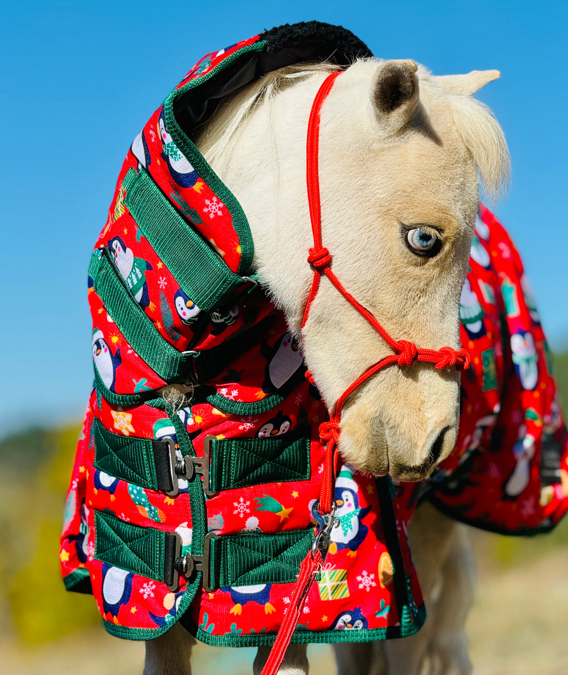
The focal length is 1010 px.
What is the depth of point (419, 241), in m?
0.85
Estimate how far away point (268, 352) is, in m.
0.95
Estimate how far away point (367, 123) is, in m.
0.88
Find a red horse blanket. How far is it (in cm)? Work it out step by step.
Position in the image: (263, 415)
Opposite edges: (154, 112), (362, 637)
Size in the image = √((362 - 154)² + (637 - 112)²) = 565 px
Actual size ≈ 52.9 cm
Depth = focal length · actual size / size in the image = 1010 · 52.9 / 565 = 94.6 cm
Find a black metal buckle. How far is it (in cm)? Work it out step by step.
Position in the image: (190, 466)
Opposite edges: (175, 496), (209, 434)
Size in the image = √((209 - 175)² + (496 - 434)²) = 71 px
Actual size ≈ 6.4 cm
Depth = focal length · actual size / size in the image = 1010 · 6.4 / 71 = 91.0 cm
